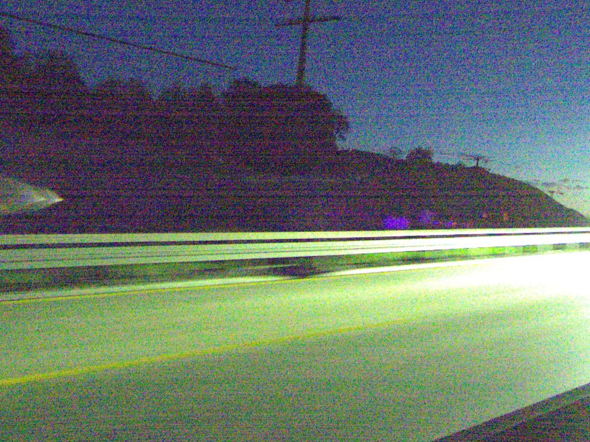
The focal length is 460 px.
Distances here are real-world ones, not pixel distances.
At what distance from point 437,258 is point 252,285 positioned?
682 cm

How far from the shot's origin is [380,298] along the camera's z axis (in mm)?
7832

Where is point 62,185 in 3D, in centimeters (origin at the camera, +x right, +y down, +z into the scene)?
(-3009, -438, 5630)

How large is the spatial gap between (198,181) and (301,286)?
6584 cm

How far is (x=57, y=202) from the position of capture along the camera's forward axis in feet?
168

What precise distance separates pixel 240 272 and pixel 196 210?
5552 centimetres

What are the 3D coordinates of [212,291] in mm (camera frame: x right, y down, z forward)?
(-1496, 1217, 8088)

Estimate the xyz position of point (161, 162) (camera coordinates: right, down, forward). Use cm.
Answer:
(-2333, -989, 7750)

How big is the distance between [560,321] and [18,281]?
8649mm

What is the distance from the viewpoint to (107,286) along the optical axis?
7532mm

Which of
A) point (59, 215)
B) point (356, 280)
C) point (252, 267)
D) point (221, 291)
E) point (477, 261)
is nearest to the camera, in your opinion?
point (221, 291)

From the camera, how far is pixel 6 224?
44705mm

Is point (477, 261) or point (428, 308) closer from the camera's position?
point (428, 308)

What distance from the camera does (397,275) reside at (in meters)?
10.8

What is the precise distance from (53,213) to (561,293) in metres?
50.5

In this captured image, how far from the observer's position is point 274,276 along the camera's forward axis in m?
9.84

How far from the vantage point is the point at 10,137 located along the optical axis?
65.7 m

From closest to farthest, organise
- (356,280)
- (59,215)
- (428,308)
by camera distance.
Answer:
(428,308) < (356,280) < (59,215)

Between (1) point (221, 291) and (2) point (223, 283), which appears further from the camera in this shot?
(2) point (223, 283)

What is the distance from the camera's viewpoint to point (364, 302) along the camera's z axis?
7.48m

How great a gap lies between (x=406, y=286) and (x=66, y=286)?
20.3ft

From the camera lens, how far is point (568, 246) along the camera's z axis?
20253mm
